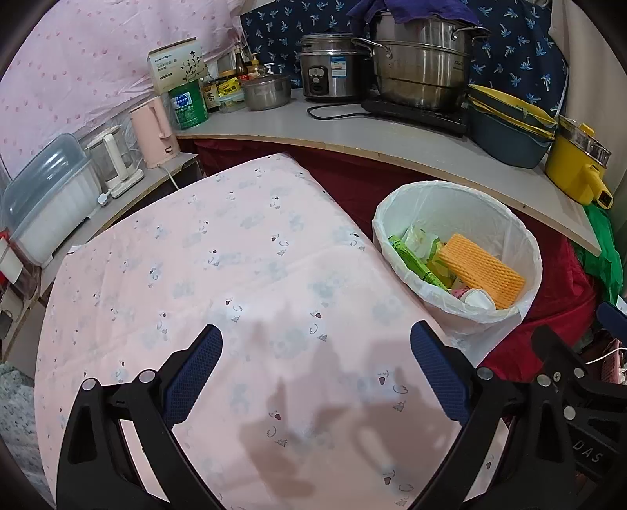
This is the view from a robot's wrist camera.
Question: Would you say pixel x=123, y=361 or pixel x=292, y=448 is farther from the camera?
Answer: pixel x=123, y=361

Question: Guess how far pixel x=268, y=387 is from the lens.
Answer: ~188 mm

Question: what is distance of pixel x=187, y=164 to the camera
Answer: ~656 mm

